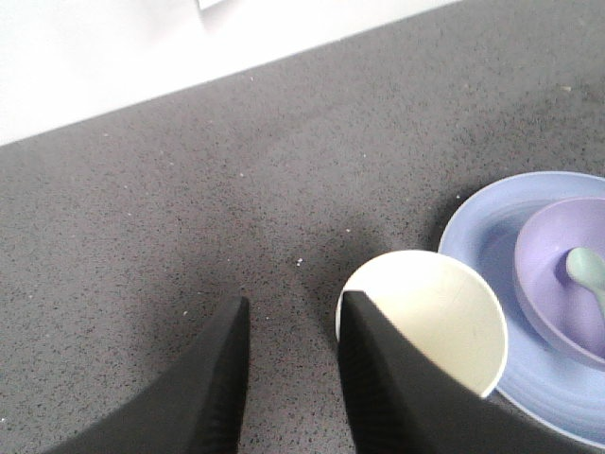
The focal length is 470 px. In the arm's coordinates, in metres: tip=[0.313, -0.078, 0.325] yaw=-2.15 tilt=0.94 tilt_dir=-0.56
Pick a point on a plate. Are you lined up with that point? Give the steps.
Plate: pixel (558, 390)
Spot straight below the gripper: (295, 441)
Offset right in the picture ≈ 0.183 m
Offset up in the picture ≈ 0.029 m
Picture right, in the arm's axes = (cos(yaw), sin(yaw)) = (cos(-2.15), sin(-2.15)) = (-0.547, -0.837)
Picture up, in the arm's axes = (-sin(yaw), cos(yaw)) = (0.837, -0.547)
Move = offset right · picture right + offset up · picture up = 0.183 · (-0.547, -0.837) + 0.029 · (0.837, -0.547) = (-0.076, -0.169) m
Goal = tip + move = (0.313, -0.078) + (-0.076, -0.169) = (0.237, -0.247) m
Distance to move = √((-0.076)² + (-0.169)²) = 0.185 m
Lined up (within 0.02 m)? 0.185 ≥ 0.02, so no
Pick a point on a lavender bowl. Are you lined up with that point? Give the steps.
Lavender bowl: pixel (560, 307)
Spot straight below the gripper: (295, 441)
Offset right in the picture ≈ 0.206 m
Offset up in the picture ≈ 0.091 m
Picture right, in the arm's axes = (cos(yaw), sin(yaw)) = (cos(-2.15), sin(-2.15)) = (-0.547, -0.837)
Picture up, in the arm's axes = (-sin(yaw), cos(yaw)) = (0.837, -0.547)
Move = offset right · picture right + offset up · picture up = 0.206 · (-0.547, -0.837) + 0.091 · (0.837, -0.547) = (-0.037, -0.222) m
Goal = tip + move = (0.313, -0.078) + (-0.037, -0.222) = (0.276, -0.300) m
Distance to move = √((-0.037)² + (-0.222)²) = 0.225 m
Lined up (within 0.02 m)? 0.225 ≥ 0.02, so no
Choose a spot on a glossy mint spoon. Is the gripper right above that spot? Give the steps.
Glossy mint spoon: pixel (584, 265)
Spot straight below the gripper: (295, 441)
Offset right in the picture ≈ 0.234 m
Offset up in the picture ≈ 0.124 m
Picture right, in the arm's axes = (cos(yaw), sin(yaw)) = (cos(-2.15), sin(-2.15)) = (-0.547, -0.837)
Picture up, in the arm's axes = (-sin(yaw), cos(yaw)) = (0.837, -0.547)
Move = offset right · picture right + offset up · picture up = 0.234 · (-0.547, -0.837) + 0.124 · (0.837, -0.547) = (-0.024, -0.264) m
Goal = tip + move = (0.313, -0.078) + (-0.024, -0.264) = (0.289, -0.342) m
Distance to move = √((-0.024)² + (-0.264)²) = 0.265 m
Lined up (within 0.02 m)? 0.265 ≥ 0.02, so no
